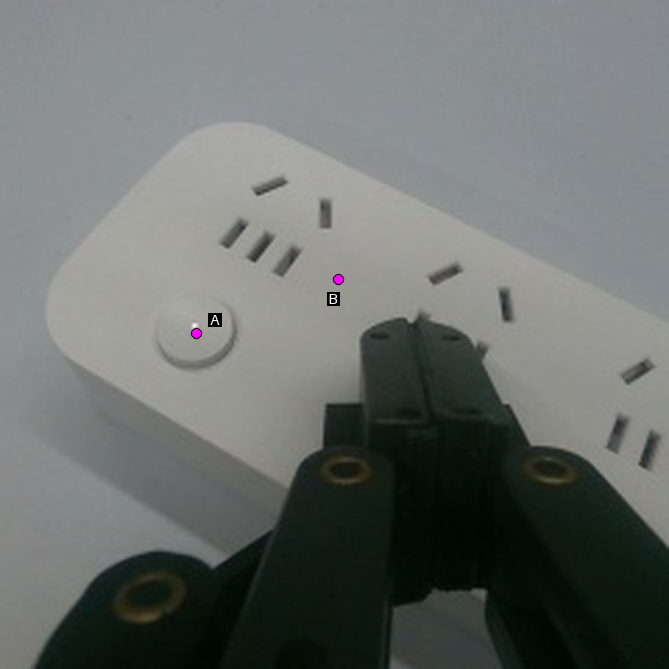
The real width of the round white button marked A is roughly 1.4 cm.
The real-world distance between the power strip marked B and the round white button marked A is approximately 3.0 cm.
